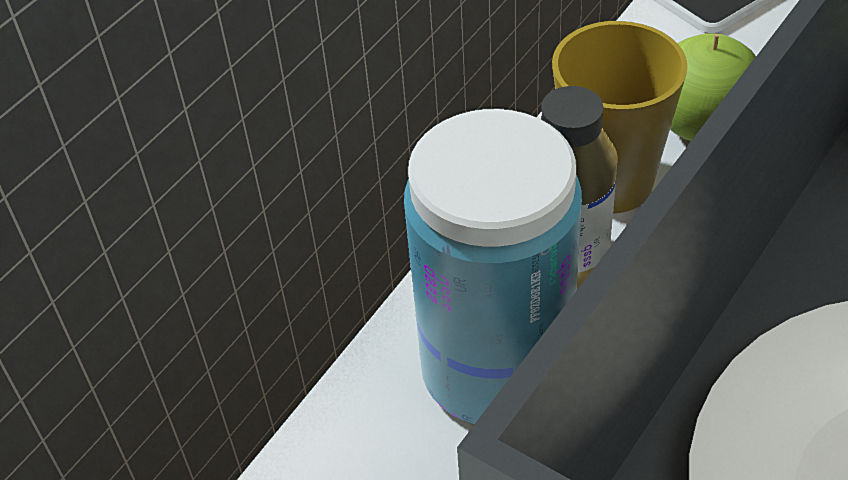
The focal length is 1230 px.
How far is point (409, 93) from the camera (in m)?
1.30
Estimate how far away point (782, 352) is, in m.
0.61
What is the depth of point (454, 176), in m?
0.52
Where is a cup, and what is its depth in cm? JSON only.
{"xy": [627, 79], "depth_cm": 69.4}
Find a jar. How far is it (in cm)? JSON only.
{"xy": [488, 249], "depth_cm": 51.1}
